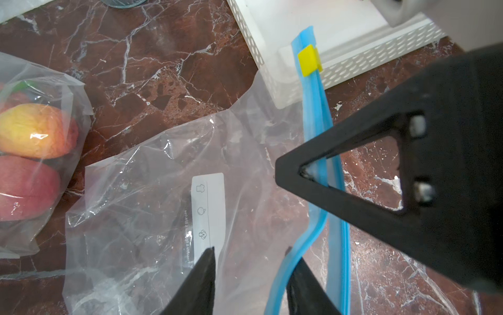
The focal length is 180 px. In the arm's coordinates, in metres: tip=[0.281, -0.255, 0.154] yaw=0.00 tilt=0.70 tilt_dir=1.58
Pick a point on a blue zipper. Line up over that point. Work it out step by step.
Blue zipper: pixel (317, 114)
Where the gripper would land: (252, 223)
Gap right in the picture ≈ 0.038 m
Gap up in the picture ≈ 0.071 m
Picture right, in the arm's axes = (cos(yaw), sin(yaw)) = (cos(0.00), sin(0.00)) = (1.000, 0.000)
Picture up, in the arm's axes = (-sin(yaw), cos(yaw)) = (0.000, 1.000)
Move = gap right × picture right + gap up × picture up = 0.038 × (1.000, 0.000) + 0.071 × (0.000, 1.000) = (0.038, 0.071) m
Target = tip + move = (0.281, -0.255) + (0.038, 0.071) = (0.319, -0.184) m
Length of the move = √(0.038² + 0.071²) = 0.081 m
Lined up before moving (within 0.02 m)? 0.081 ≥ 0.02, so no
